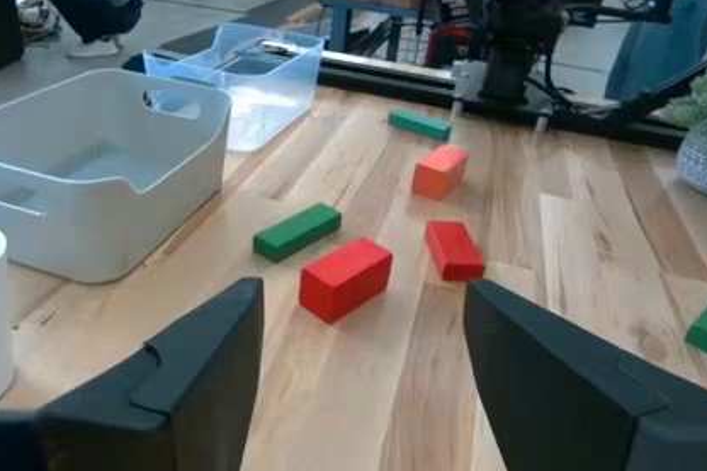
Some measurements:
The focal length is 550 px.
**Whats the length of the red block at (344,279)
In inches, please. Return JSON.**
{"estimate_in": 2.7}

**Width across the red block at (344,279), please. In inches, please. Return JSON.**
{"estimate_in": 1.5}

**quick check: the white bin at (109,187) or the green block at (282,238) closer to cam? Return JSON.**
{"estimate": "white bin"}

